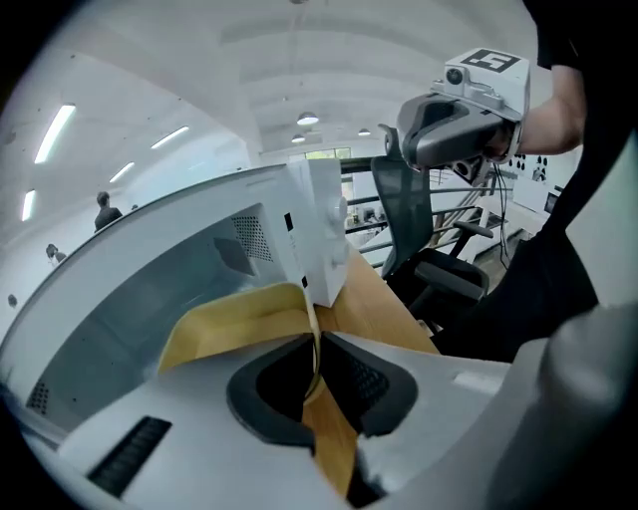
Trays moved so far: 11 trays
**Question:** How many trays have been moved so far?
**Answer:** So far, 11 trays have been moved.

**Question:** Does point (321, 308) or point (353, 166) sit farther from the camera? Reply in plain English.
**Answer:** Point (353, 166) sits farther back.

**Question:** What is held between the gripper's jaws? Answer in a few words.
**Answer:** The rim of a yellow tray

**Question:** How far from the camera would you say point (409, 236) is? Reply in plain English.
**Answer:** I'd estimate 68.5 cm.

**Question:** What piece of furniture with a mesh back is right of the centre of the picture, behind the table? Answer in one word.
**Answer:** Chair

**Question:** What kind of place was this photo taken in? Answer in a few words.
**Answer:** A bright indoor workspace

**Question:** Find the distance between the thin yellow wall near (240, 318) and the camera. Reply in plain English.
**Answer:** 16.2 cm or so.

